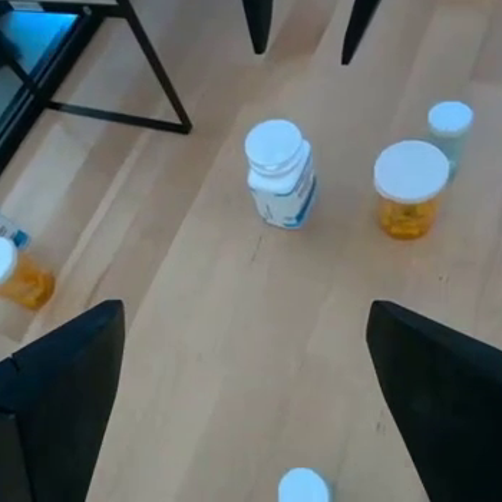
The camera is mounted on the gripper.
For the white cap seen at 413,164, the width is 0.04 meters.
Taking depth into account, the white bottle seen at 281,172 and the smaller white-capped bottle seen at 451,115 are 0.12 meters apart.
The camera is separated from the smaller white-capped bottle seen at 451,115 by 0.31 meters.
